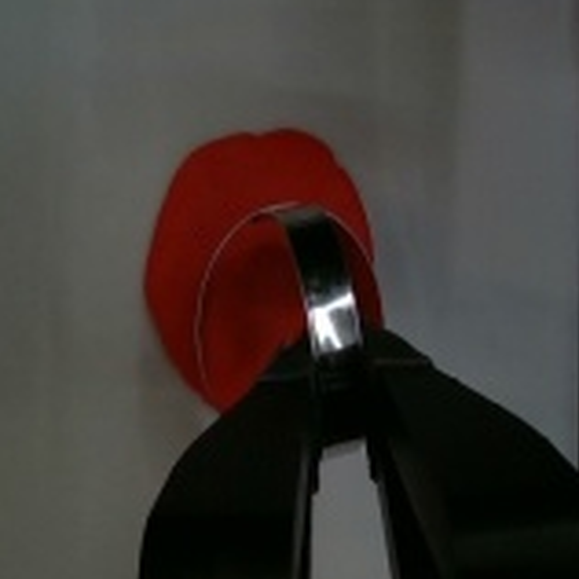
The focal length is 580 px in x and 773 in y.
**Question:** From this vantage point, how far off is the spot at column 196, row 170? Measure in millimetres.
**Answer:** 217 millimetres

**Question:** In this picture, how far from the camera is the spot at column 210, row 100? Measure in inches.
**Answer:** 8.8 inches

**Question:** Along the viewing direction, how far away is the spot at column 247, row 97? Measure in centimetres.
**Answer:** 22.6 centimetres

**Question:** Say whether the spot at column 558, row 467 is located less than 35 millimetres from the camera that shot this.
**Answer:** No

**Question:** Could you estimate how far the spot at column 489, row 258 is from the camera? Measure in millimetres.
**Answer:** 240 millimetres

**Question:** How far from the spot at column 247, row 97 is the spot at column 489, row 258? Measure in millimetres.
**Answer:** 112 millimetres

